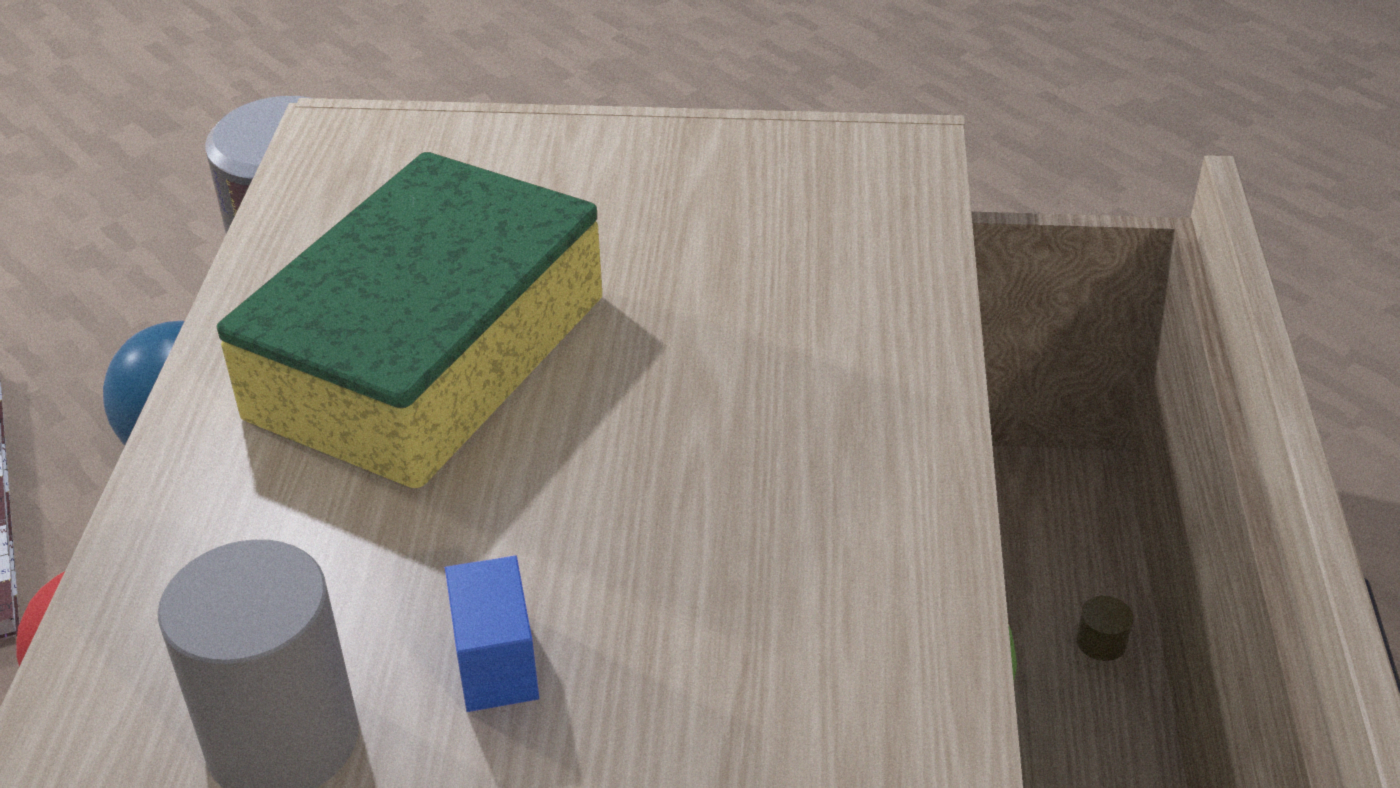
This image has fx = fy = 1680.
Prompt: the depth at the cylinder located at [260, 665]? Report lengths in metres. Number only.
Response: 0.397

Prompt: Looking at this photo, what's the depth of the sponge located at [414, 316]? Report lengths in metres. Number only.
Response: 0.517

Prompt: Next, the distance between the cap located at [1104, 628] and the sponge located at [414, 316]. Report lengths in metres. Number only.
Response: 0.308

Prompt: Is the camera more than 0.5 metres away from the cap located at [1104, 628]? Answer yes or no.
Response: yes

